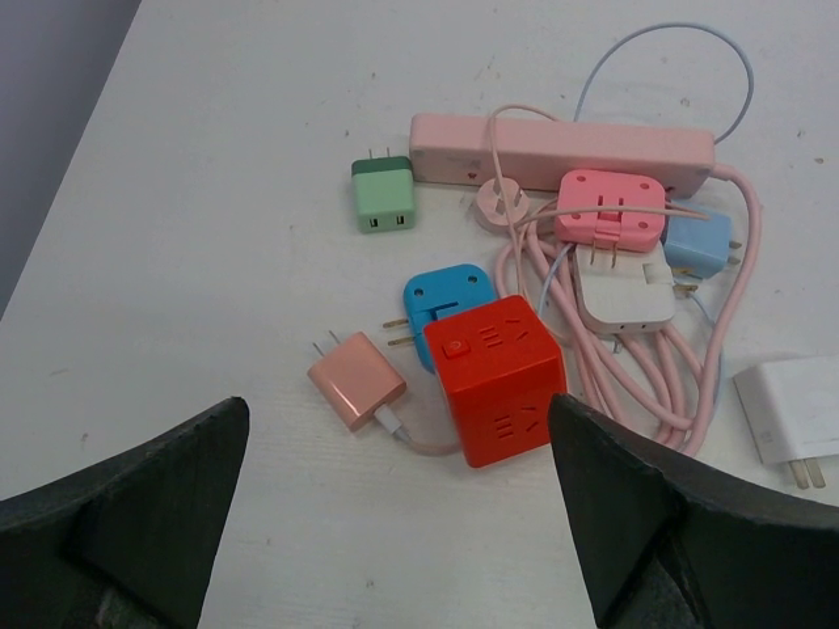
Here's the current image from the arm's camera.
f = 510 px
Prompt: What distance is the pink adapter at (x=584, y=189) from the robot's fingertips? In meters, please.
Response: 0.234

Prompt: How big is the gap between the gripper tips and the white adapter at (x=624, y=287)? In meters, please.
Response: 0.209

